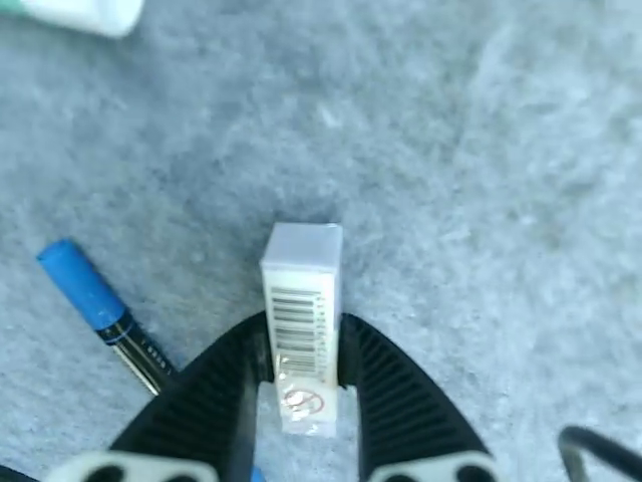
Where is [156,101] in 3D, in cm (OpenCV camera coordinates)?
(-3.6, -2.9, 9.4)

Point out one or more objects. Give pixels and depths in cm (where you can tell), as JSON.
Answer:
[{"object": "small white barcoded box", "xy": [301, 301], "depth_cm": 9.9}, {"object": "white glue stick", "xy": [74, 10]}, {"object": "blue pen", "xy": [84, 291], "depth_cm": 11.9}, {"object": "blue-capped black pen", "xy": [100, 310], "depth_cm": 12.2}]

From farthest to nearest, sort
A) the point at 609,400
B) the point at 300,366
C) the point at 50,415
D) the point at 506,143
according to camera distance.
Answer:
the point at 50,415, the point at 609,400, the point at 300,366, the point at 506,143

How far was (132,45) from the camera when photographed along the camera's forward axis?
0.289ft

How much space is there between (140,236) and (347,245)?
5.3 centimetres

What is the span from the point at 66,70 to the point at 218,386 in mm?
71

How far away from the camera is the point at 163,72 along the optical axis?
0.297ft

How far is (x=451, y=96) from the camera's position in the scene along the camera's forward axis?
0.290 feet

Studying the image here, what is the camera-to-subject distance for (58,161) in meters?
0.105

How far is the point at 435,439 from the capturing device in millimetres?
83

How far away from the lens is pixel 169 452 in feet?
0.257

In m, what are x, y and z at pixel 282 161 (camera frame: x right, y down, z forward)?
(-0.011, -0.018, 0.100)

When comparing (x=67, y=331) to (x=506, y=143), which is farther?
(x=67, y=331)

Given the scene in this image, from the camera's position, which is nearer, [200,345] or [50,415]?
[200,345]

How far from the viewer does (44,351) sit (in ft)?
0.494

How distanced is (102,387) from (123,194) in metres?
0.087

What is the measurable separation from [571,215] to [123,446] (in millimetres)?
101

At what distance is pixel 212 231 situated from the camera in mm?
114
